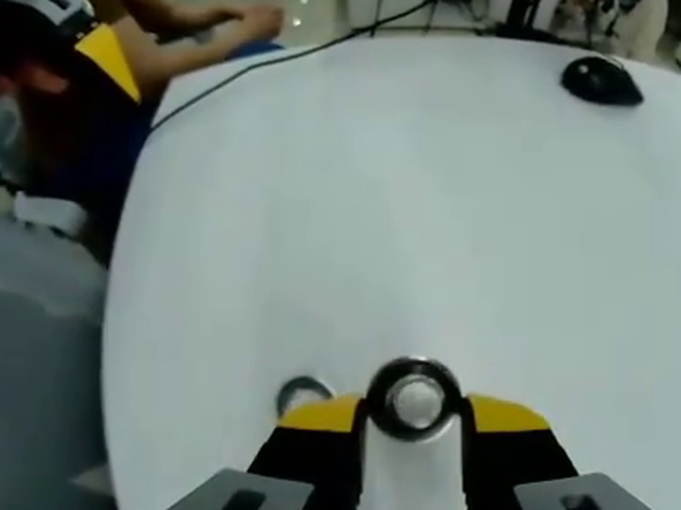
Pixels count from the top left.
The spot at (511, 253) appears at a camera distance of 19.5cm.
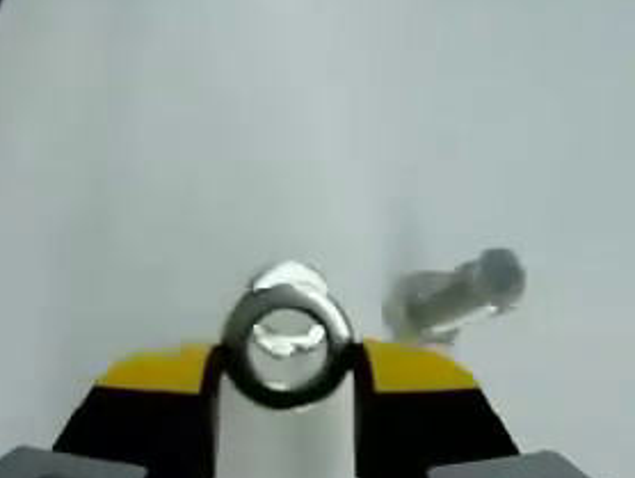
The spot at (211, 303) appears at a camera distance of 18.4cm.
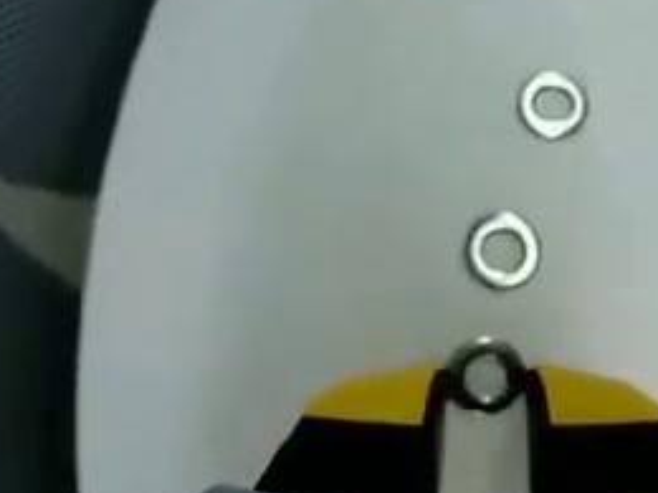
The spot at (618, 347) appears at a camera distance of 11.9cm.
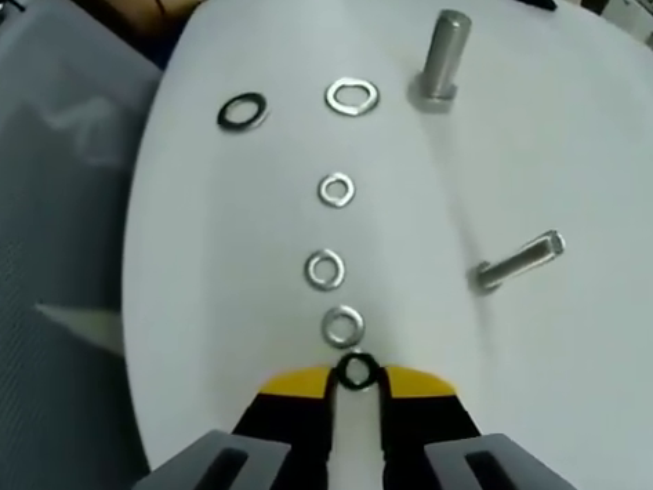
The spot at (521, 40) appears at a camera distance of 19.9cm.
